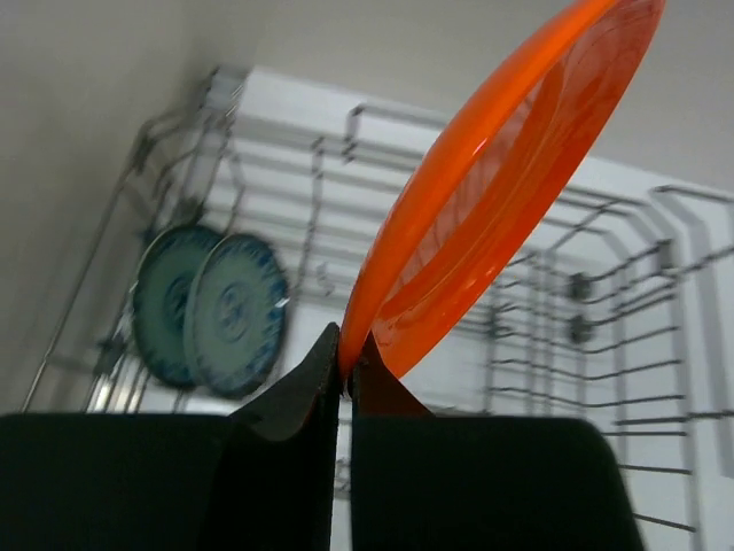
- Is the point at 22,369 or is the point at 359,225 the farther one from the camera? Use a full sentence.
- Of the point at 22,369 and the point at 359,225, the more remote from the camera is the point at 359,225.
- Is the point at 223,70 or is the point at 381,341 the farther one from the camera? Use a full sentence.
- Of the point at 223,70 and the point at 381,341, the more remote from the camera is the point at 223,70.
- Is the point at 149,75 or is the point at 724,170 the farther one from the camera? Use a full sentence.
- Of the point at 149,75 and the point at 724,170, the more remote from the camera is the point at 724,170.
